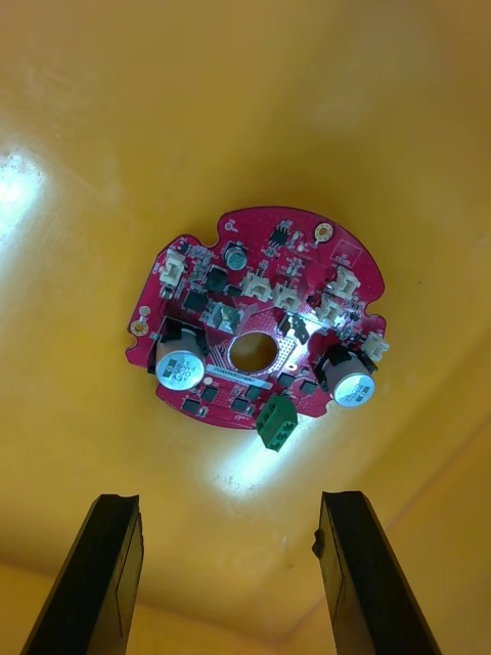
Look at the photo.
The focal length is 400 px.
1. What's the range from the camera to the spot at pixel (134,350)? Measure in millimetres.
141
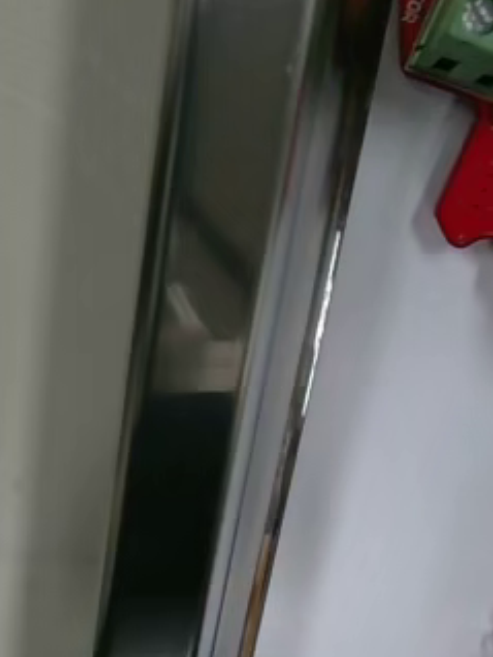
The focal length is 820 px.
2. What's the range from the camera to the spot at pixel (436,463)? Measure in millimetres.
117
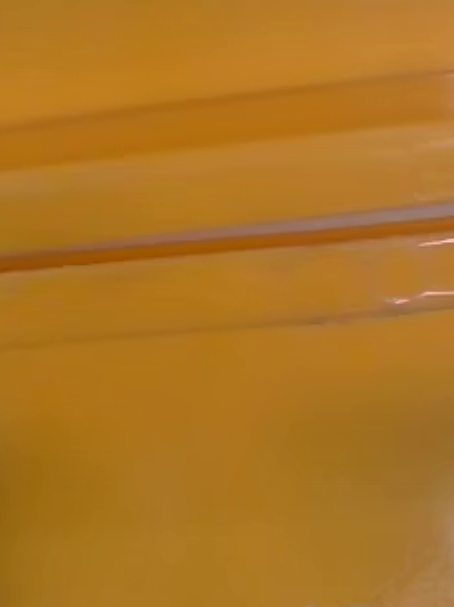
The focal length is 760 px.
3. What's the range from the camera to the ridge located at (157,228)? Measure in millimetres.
137
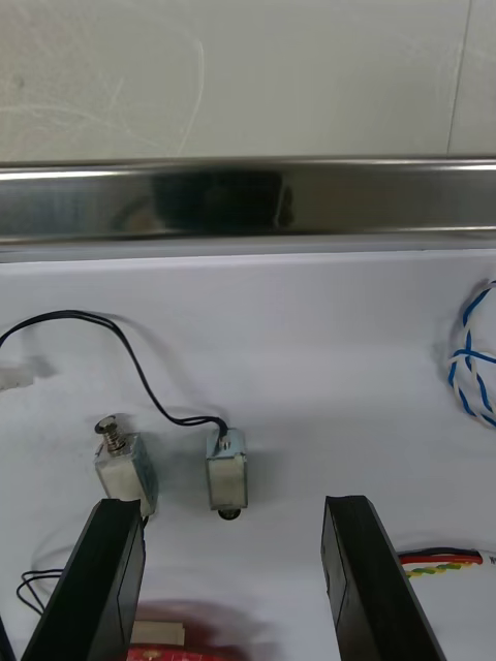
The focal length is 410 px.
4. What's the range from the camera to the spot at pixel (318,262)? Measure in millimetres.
97
